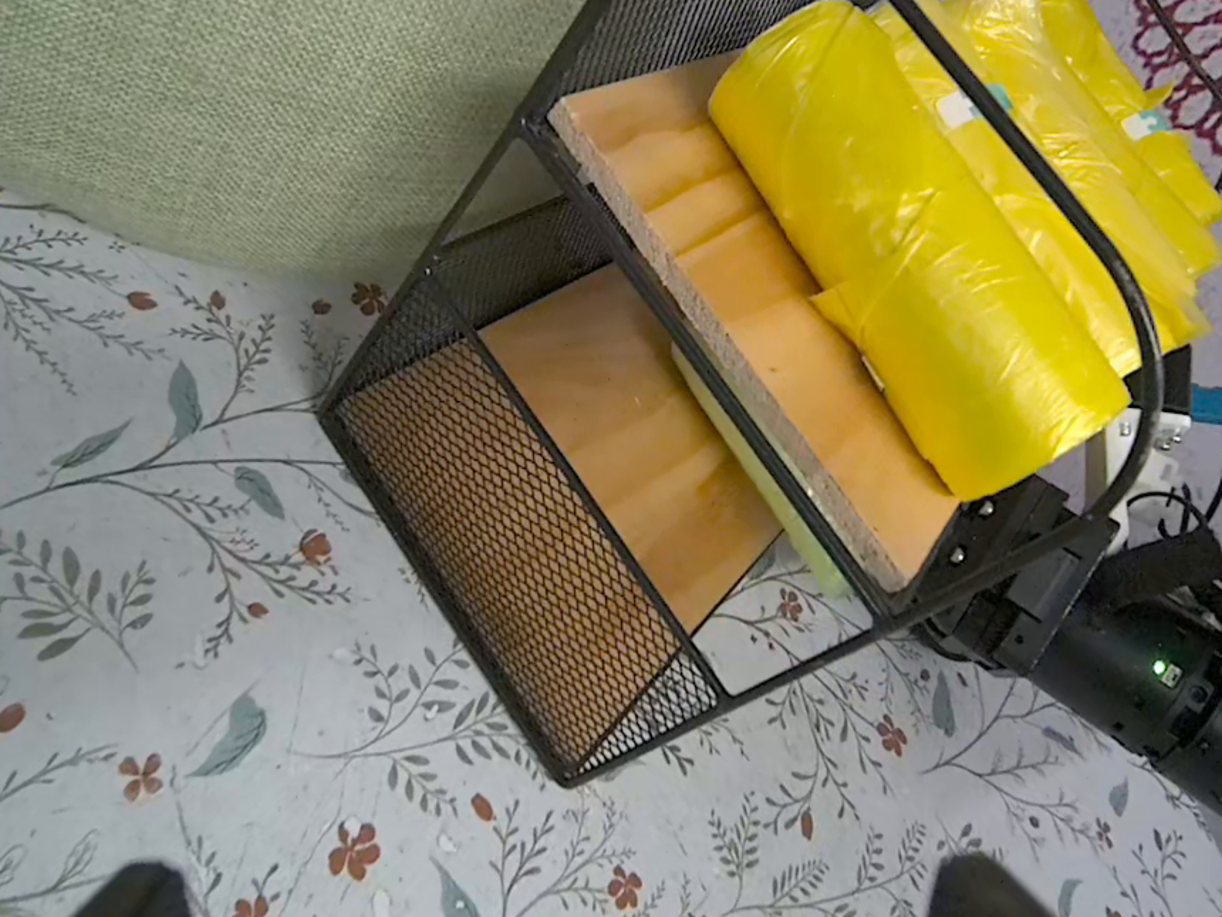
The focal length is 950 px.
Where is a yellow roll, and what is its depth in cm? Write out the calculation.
Position in the image: (985, 361)
Opposite edges: (760, 37), (1050, 460)
Apparent span = √((1050 − 760)² + (460 − 37)²) = 513 px
True span ≈ 12.9 cm
Depth = focal length × true span / apparent span = 950 × 12.9 / 513 = 23.9 cm
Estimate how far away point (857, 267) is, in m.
0.26
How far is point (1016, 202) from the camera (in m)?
0.29
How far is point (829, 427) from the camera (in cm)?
25.0
